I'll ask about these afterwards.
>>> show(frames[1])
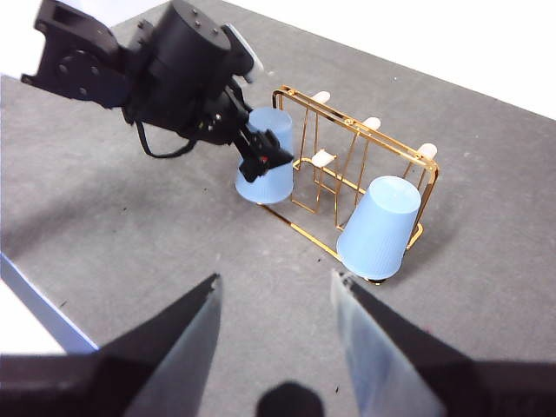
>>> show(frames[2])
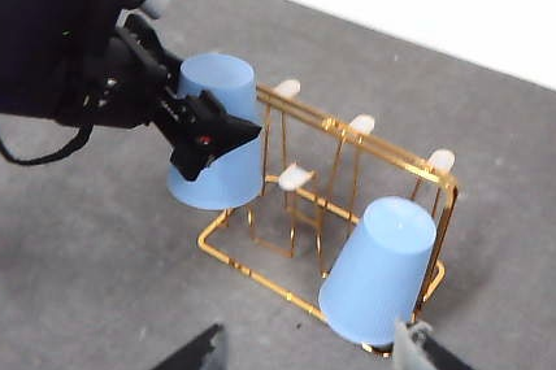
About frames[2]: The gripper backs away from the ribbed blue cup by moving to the left.
